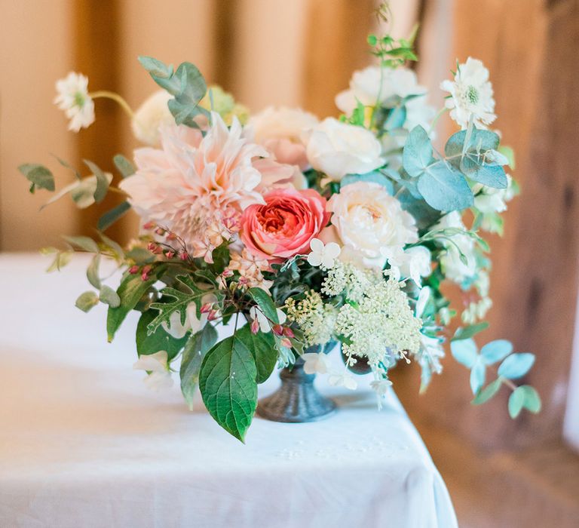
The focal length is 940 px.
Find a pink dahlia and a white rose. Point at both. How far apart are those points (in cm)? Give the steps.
Pink dahlia: pixel (200, 182), depth ≈ 79.2 cm
White rose: pixel (370, 222), depth ≈ 79.8 cm
Difference across the image ≈ 14.8 cm
Depth difference = 79.8 - 79.2 = 0.6 cm
Total distance = √(difference across the image² + depth difference²) = √(14.8² + 0.6²) = 14.8 cm
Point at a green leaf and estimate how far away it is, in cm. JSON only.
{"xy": [230, 385], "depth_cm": 77.0}
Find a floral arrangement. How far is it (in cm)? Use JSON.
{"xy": [301, 231], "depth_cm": 78.6}
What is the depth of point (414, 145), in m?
0.80
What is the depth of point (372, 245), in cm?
79.4
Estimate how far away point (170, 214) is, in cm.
81.3
